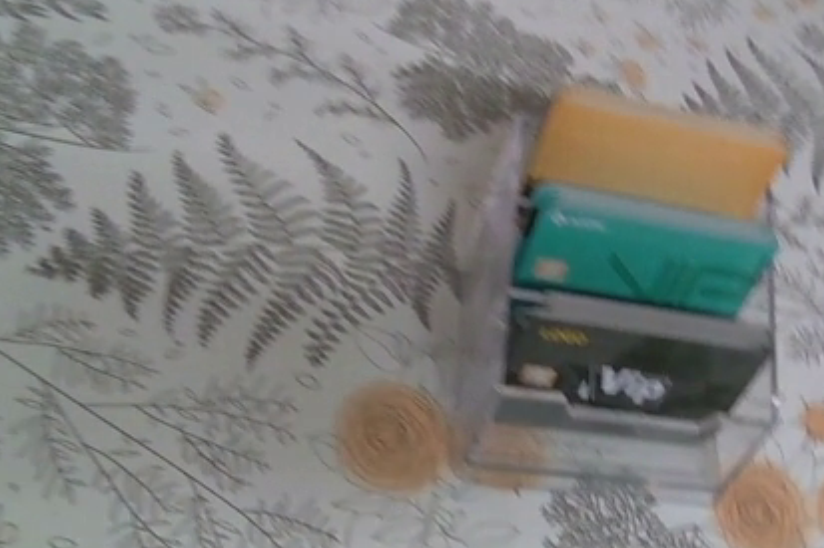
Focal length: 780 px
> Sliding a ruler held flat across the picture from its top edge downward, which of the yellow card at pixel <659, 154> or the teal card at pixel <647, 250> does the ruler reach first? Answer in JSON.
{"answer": "the yellow card"}
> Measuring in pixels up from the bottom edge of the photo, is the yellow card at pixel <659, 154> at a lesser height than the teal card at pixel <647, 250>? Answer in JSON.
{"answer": "no"}
